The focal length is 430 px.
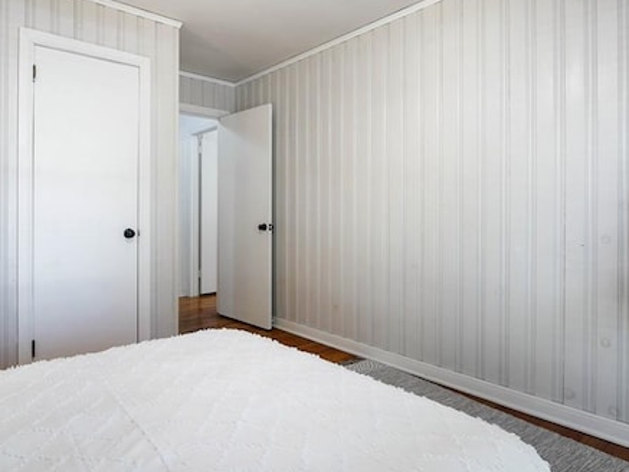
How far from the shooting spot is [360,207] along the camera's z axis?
334 centimetres

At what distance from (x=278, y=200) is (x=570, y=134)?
7.95 ft

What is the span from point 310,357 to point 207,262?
433cm

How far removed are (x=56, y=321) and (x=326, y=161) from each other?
2.28 meters

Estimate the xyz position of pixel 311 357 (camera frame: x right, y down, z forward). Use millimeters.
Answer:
(-18, 440, 1614)

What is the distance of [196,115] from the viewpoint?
4.29 metres

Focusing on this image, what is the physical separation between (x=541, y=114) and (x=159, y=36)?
2504mm

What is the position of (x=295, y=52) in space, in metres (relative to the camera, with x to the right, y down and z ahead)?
(-0.17, -1.61, 3.67)

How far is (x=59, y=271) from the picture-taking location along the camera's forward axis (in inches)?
99.9

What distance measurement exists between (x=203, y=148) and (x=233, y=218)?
164 cm

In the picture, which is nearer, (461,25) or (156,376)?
(156,376)

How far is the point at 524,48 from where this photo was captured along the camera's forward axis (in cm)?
245

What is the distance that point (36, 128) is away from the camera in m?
2.40

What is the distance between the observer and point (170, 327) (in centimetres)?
303

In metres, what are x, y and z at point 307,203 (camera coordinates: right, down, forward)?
(-0.08, -0.29, 3.78)

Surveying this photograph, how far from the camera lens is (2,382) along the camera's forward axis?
1.28 metres

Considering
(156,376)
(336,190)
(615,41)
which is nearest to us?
(156,376)

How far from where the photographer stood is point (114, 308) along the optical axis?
2.78 meters

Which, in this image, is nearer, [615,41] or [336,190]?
[615,41]

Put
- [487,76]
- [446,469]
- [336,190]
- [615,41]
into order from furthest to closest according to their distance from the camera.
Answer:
[336,190] → [487,76] → [615,41] → [446,469]

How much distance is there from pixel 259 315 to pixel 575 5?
3277 millimetres

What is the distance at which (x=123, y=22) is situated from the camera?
2.73 metres

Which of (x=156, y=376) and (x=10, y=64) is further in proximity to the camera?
(x=10, y=64)
